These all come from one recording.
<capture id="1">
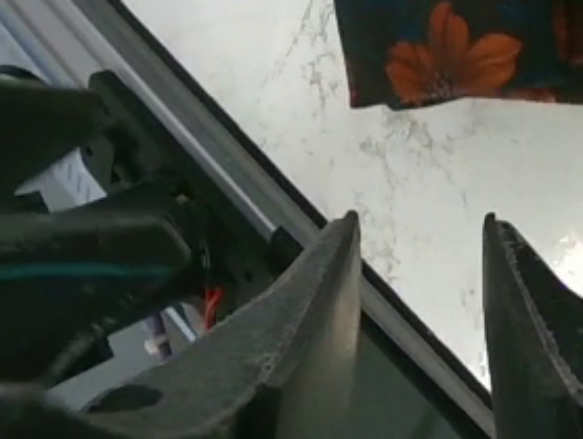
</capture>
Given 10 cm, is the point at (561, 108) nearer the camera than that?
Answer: no
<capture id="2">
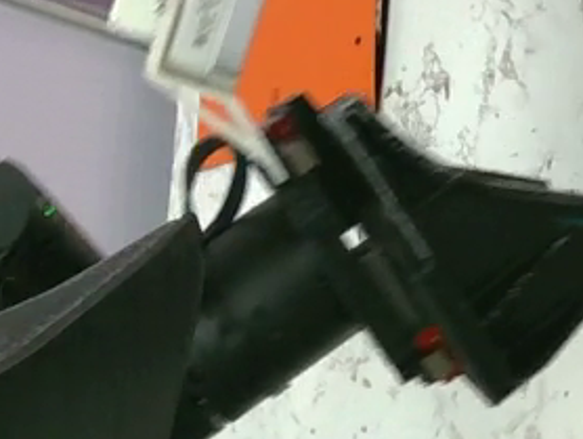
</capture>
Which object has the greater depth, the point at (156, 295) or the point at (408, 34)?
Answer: the point at (408, 34)
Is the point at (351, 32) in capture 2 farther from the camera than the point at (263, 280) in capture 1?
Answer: yes
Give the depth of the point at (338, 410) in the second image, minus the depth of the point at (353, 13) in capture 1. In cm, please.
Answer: 44.1 cm
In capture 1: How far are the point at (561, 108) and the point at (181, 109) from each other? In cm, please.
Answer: 22.9 cm
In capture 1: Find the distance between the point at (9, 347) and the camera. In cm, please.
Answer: 16.6 cm
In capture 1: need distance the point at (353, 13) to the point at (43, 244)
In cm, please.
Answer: 11.7 cm
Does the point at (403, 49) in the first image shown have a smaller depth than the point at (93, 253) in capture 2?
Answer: yes
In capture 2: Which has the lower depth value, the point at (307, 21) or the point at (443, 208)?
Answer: the point at (443, 208)
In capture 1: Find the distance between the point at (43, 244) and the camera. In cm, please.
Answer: 16.0 cm
